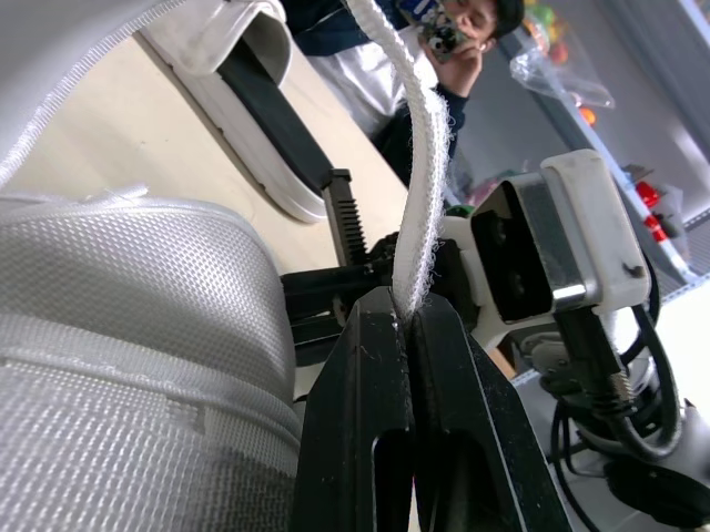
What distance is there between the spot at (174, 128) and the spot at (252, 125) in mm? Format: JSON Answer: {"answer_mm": 51}
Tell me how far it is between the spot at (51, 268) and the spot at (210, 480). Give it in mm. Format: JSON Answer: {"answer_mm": 53}
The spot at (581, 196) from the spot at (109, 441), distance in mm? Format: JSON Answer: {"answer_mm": 124}
